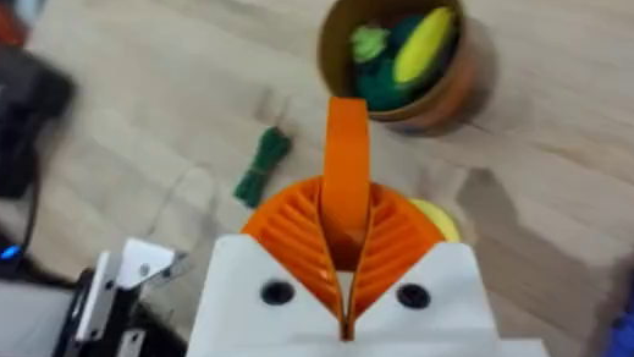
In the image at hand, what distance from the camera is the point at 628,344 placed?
0.321 m

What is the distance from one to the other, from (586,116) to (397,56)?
0.181 metres

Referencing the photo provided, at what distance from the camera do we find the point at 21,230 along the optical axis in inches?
29.35

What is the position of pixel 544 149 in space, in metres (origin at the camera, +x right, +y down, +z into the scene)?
(0.211, -0.027, 0.408)

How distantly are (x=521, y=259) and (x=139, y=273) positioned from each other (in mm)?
330

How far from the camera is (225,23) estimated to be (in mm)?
623

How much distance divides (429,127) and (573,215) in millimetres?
151

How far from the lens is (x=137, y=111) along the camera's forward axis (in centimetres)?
66.9

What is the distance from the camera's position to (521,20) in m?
0.440

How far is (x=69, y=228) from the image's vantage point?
0.693m

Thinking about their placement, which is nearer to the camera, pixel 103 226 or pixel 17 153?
pixel 103 226

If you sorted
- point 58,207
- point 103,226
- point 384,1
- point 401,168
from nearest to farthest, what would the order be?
point 384,1, point 401,168, point 103,226, point 58,207

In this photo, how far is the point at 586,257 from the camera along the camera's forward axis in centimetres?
37.6

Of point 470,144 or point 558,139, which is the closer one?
point 558,139

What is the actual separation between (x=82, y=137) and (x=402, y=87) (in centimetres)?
55.0

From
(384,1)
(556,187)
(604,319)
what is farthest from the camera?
(384,1)

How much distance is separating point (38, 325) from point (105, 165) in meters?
0.359

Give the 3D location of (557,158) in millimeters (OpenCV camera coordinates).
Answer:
(220, -19, 401)

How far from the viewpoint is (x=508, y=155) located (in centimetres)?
42.1

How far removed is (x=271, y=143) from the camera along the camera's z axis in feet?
1.702

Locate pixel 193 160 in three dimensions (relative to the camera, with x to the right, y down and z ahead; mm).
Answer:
(-164, -24, 601)

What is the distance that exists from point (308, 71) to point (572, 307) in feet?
1.222

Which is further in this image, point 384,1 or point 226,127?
point 226,127
